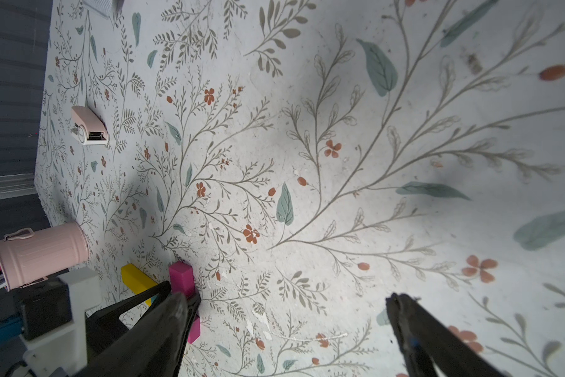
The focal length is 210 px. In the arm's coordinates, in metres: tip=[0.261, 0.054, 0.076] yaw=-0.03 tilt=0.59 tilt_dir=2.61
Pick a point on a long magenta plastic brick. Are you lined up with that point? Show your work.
Long magenta plastic brick: at (180, 271)
Where the gripper would land: (343, 244)
Error right in the image ~ -0.196 m
Error up in the image ~ -0.079 m
Image right, in the arm's axes = (cos(yaw), sin(yaw)) = (cos(-0.03), sin(-0.03)) = (1.000, -0.030)
Image up, in the arm's axes = (-sin(yaw), cos(yaw)) = (0.030, 1.000)
Move = error right * image right + error up * image up = -0.196 * (1.000, -0.030) + (-0.079) * (0.030, 1.000) = (-0.198, -0.073) m
New position = tip + move = (0.261, 0.054) + (-0.198, -0.073) = (0.063, -0.019) m
Length of the move = sqrt((-0.198)**2 + (-0.073)**2) = 0.211 m
Lined up (within 0.02 m)? 0.211 >= 0.02, so no
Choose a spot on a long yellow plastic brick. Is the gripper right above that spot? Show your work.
Long yellow plastic brick: at (137, 280)
Where the gripper would land: (343, 244)
Error right in the image ~ -0.321 m
Error up in the image ~ -0.135 m
Image right, in the arm's axes = (cos(yaw), sin(yaw)) = (cos(-0.03), sin(-0.03)) = (1.000, -0.030)
Image up, in the arm's axes = (-sin(yaw), cos(yaw)) = (0.030, 1.000)
Move = error right * image right + error up * image up = -0.321 * (1.000, -0.030) + (-0.135) * (0.030, 1.000) = (-0.325, -0.125) m
New position = tip + move = (0.261, 0.054) + (-0.325, -0.125) = (-0.064, -0.071) m
Length of the move = sqrt((-0.325)**2 + (-0.125)**2) = 0.348 m
Lined up (within 0.02 m)? 0.348 >= 0.02, so no
